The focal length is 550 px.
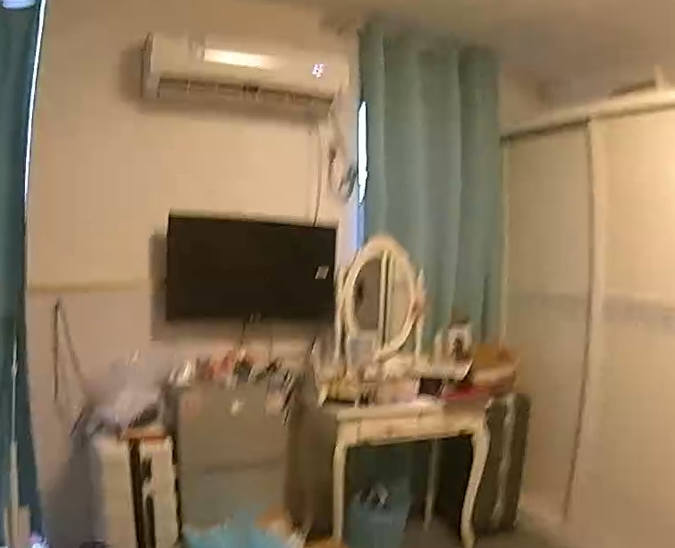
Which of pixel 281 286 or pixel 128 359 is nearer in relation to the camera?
pixel 128 359

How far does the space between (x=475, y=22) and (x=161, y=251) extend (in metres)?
1.910

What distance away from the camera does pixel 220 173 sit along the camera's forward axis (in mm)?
2268

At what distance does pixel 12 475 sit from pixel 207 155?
1518 millimetres

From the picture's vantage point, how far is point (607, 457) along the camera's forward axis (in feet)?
7.061

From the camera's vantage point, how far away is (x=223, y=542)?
5.056 ft

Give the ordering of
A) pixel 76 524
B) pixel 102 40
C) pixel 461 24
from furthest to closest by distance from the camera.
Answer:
pixel 461 24 > pixel 102 40 > pixel 76 524

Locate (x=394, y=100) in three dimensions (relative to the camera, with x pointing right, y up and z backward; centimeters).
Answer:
(28.9, 85.9, -261.9)

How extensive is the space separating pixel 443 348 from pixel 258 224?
1042 millimetres

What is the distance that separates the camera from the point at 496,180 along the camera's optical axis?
9.338 ft

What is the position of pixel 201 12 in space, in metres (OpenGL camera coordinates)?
(-0.561, 1.216, -2.265)

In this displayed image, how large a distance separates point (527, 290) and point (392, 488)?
1210mm

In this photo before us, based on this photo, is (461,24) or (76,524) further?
(461,24)

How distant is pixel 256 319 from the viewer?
90.07 inches

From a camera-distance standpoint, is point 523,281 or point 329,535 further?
point 523,281

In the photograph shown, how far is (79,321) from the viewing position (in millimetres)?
1975

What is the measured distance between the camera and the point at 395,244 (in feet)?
8.265

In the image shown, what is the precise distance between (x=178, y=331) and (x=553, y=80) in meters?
2.637

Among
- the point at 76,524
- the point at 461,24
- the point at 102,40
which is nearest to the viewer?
the point at 76,524

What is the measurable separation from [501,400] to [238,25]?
2.051 metres

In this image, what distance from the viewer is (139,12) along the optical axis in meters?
2.136

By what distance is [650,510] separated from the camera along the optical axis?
1897 mm

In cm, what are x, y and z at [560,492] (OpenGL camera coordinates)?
(110.2, -98.3, -236.4)
